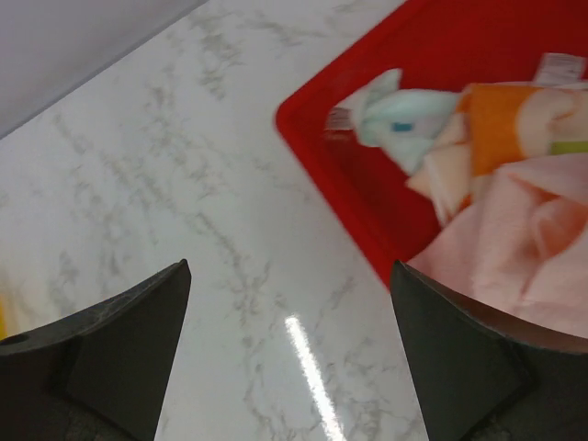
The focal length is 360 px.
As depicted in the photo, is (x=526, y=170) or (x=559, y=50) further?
(x=559, y=50)

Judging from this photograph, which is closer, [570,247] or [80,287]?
[570,247]

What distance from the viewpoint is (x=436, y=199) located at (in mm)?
310

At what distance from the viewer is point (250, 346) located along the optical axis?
15.84 inches

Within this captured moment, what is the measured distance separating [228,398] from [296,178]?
260 millimetres

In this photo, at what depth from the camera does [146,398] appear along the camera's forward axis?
10.6 centimetres

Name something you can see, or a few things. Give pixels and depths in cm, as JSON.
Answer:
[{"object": "crumpled pale pink towel", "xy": [514, 239], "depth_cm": 25.1}, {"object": "orange printed towel", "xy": [501, 124], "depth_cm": 26.9}, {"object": "red tray", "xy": [322, 175], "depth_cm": 31.2}]

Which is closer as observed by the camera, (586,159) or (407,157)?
(586,159)

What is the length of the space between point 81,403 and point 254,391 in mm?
355

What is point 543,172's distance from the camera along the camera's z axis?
0.781ft

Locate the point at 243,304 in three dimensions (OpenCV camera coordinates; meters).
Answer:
(-0.056, 0.095, 0.410)

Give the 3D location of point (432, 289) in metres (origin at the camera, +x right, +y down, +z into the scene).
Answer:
(0.043, 0.021, 0.110)

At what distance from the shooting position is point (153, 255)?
0.454 meters

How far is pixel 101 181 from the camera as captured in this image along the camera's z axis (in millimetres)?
493

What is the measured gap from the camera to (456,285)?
0.954ft

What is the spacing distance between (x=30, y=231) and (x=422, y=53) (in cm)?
57.6

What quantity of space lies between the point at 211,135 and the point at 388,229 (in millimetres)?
241

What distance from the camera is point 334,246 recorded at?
1.255 ft
